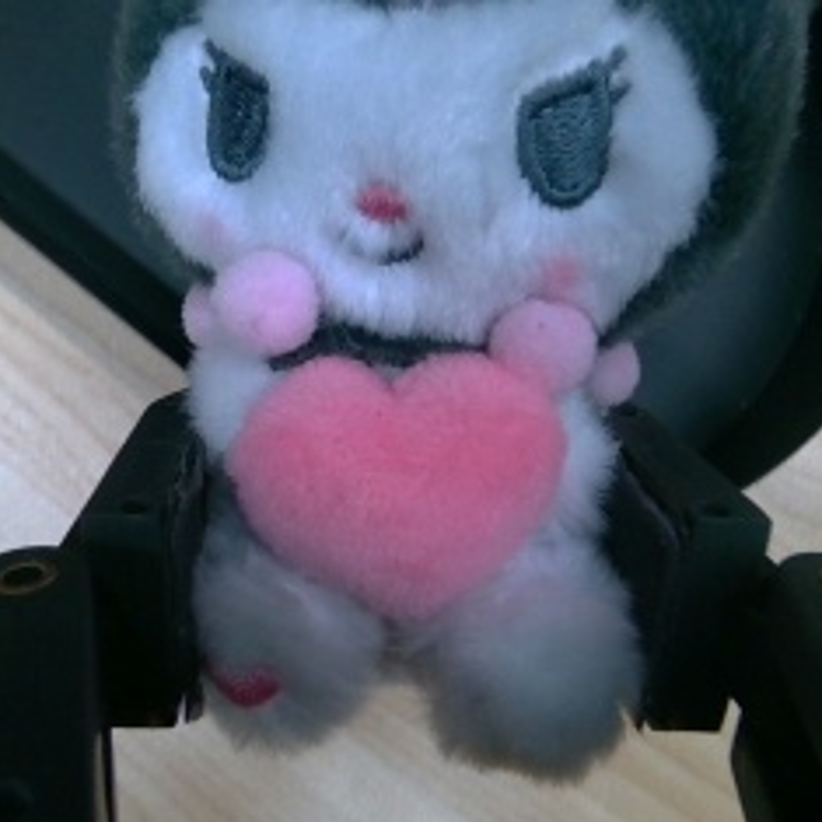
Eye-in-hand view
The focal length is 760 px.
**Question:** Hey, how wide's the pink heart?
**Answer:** 2.4 cm

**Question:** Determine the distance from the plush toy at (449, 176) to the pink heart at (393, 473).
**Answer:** 2.4 cm

